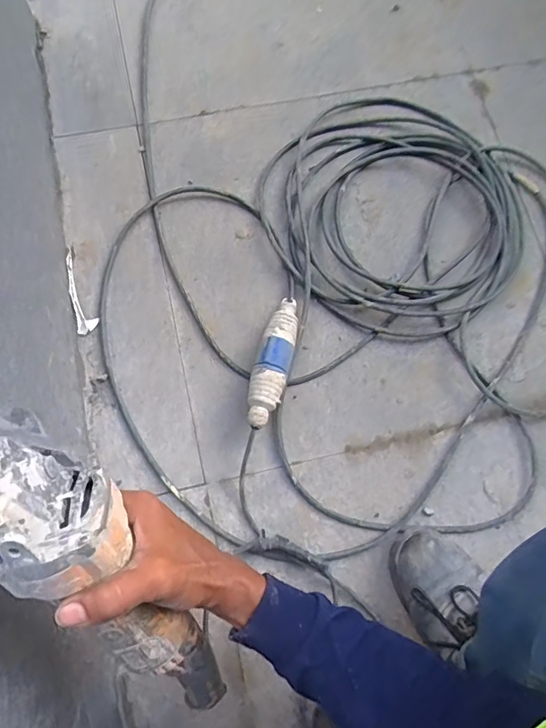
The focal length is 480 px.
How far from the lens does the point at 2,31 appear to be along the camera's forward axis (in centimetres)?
66.6

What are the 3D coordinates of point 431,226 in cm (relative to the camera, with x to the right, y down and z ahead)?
(24.9, -21.5, 75.4)

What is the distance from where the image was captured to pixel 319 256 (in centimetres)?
73.6

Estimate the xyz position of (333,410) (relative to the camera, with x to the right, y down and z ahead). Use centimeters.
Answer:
(8.9, 6.8, 70.8)

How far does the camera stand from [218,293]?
736mm

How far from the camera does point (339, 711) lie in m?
0.364

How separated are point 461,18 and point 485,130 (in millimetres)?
230

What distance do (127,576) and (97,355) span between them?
45.4cm

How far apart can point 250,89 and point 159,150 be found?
0.614 feet

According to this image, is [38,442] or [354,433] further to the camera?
[354,433]

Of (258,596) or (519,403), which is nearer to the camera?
(258,596)

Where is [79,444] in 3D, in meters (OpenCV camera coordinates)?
(-0.254, 0.106, 0.630)

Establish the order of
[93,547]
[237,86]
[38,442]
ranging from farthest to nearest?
[237,86], [38,442], [93,547]

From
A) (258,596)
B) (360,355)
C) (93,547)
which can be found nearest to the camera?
(93,547)

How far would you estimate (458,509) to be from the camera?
674 millimetres

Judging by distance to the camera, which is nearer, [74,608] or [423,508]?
[74,608]

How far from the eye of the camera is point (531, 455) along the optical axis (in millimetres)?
687

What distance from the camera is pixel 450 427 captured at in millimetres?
690

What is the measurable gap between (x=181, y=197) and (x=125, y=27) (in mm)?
340

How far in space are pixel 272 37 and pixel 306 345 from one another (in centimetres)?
55.5

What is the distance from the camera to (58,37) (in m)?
0.818

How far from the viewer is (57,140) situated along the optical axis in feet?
2.540

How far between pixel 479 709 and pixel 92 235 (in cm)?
73.4
